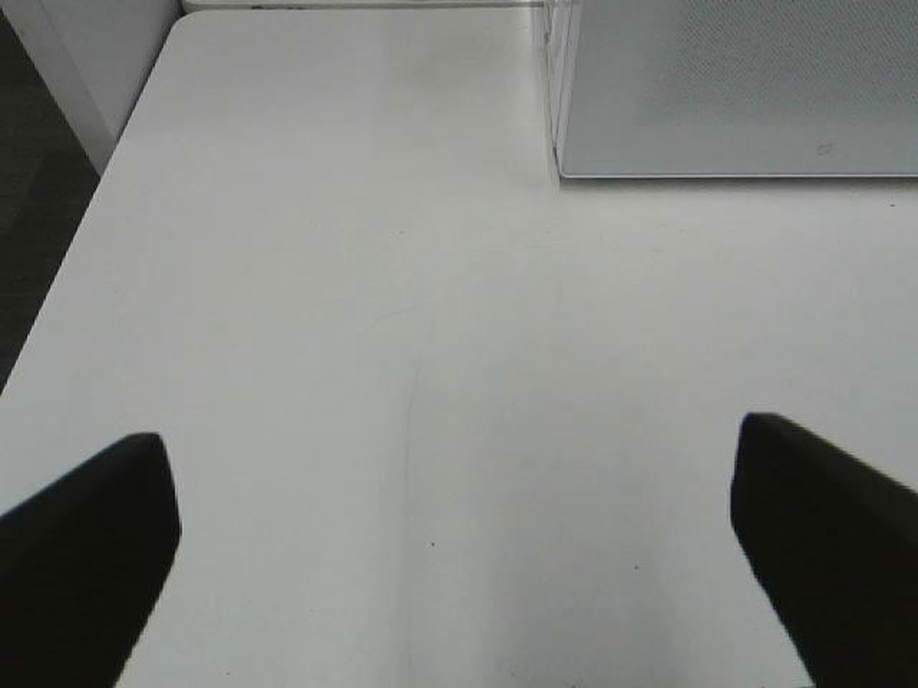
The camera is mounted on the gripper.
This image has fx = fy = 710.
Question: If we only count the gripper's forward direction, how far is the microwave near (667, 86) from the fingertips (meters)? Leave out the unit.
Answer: 0.357

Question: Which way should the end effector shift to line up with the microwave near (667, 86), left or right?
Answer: right

